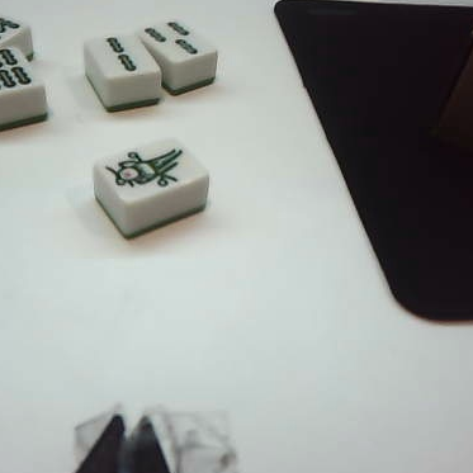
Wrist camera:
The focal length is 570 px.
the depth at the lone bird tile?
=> 24.4 centimetres or so.
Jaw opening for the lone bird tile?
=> Probably around 4.8 centimetres.
